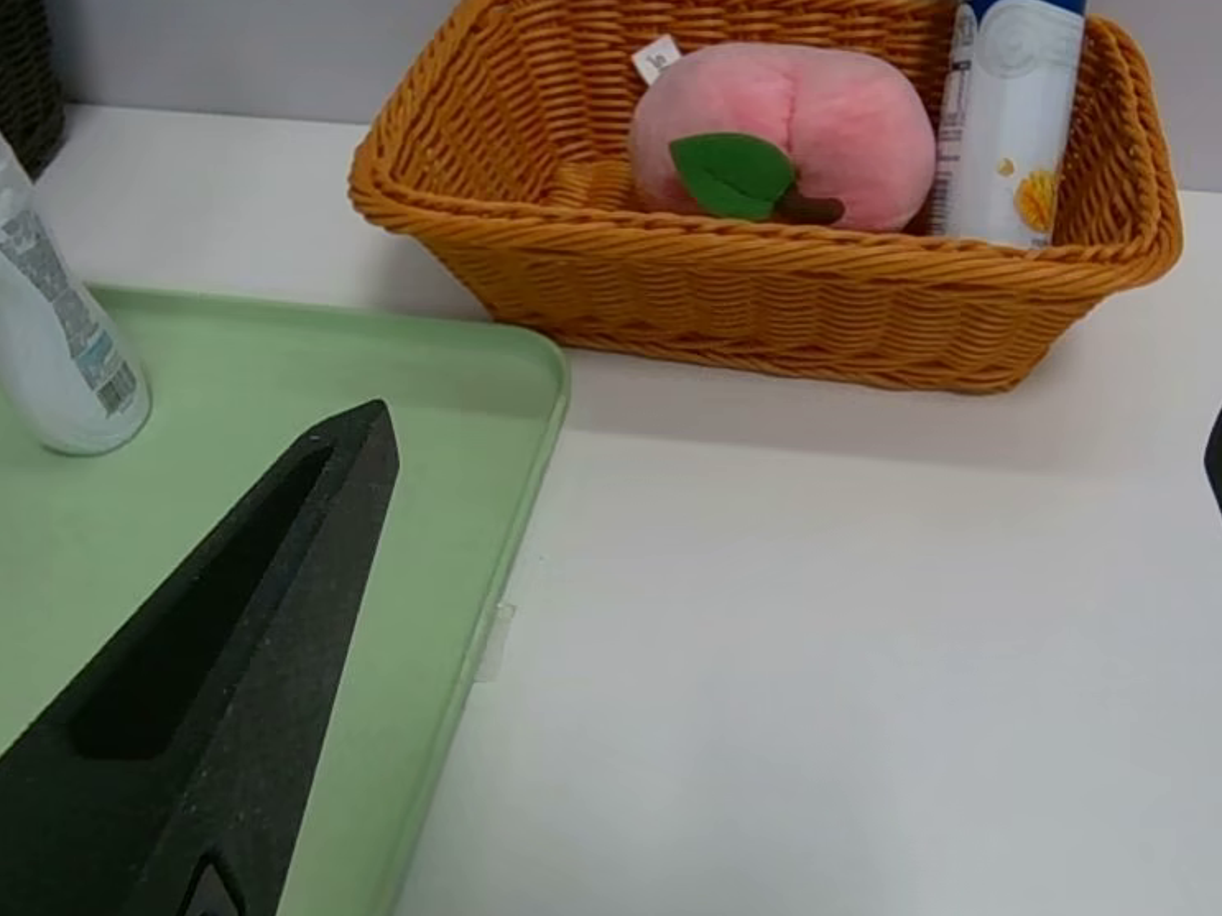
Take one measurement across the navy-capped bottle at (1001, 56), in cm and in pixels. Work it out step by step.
Real size: about 4.8 cm
Edges: (952, 49), (1078, 67)
Apparent size = sqrt((1078 - 952)^2 + (67 - 49)^2) = 127 px
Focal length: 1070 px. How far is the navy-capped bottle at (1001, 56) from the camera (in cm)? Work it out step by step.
Distance from the camera = focal length * real size / apparent size = 1070 * 4.8 / 127 = 40.4 cm
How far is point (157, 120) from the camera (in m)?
0.58
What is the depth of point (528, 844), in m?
0.30
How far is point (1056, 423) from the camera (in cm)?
42.3
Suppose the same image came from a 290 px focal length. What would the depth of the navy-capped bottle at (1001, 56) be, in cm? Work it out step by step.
Distance from the camera = focal length * real size / apparent size = 290 * 4.8 / 127 = 11.0 cm
